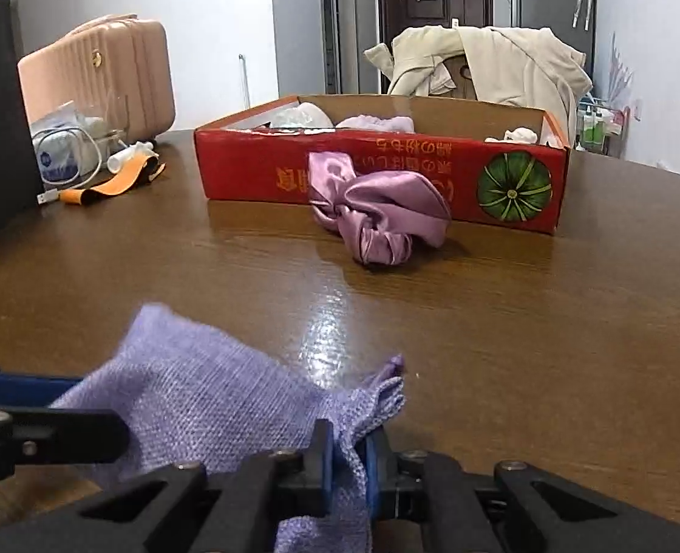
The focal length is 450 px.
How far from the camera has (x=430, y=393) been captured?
0.193 metres

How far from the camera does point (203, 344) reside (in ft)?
0.511

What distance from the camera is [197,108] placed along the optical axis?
3015mm

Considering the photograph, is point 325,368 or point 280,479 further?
point 325,368

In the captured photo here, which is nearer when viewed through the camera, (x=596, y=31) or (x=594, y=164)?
(x=594, y=164)

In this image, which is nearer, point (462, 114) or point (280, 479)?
point (280, 479)

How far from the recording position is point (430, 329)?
233 millimetres

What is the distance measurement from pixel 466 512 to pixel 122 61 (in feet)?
2.505

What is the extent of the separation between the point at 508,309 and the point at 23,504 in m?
0.267

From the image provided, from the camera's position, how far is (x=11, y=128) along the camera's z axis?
47.9 cm

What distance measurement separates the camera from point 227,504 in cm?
7.3

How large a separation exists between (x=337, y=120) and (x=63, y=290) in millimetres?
398

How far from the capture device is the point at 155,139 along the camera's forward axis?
0.769 metres

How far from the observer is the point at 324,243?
1.070 ft

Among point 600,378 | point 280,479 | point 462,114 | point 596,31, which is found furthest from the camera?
point 596,31

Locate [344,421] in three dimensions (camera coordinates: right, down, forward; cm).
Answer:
(0.1, 4.5, 13.6)

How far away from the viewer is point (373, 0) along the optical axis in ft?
13.360

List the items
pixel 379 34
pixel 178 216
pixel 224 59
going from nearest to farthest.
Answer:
pixel 178 216 → pixel 224 59 → pixel 379 34

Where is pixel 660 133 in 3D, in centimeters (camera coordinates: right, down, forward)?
(106.1, -51.5, 118.2)

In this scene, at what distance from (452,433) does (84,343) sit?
0.213 m

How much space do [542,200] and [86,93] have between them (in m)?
0.693

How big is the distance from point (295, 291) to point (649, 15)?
1.843m

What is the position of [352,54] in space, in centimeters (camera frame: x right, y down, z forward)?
(10.6, -209.4, 388.9)
